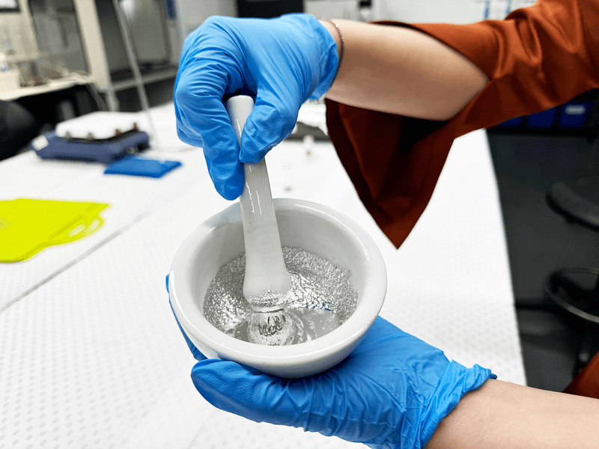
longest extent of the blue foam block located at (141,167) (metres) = 0.12
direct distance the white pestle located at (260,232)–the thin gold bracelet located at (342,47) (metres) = 0.18
